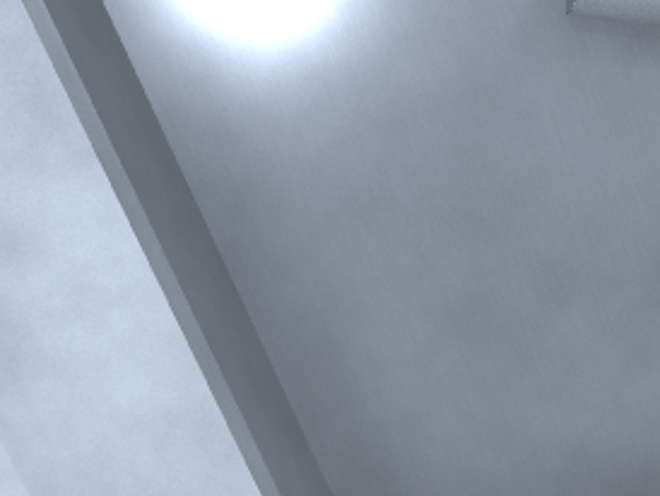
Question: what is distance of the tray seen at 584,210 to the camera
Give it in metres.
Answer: 0.208 meters

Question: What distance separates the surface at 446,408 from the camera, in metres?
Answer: 0.219 meters

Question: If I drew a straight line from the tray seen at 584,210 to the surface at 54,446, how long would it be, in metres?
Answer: 0.188 meters

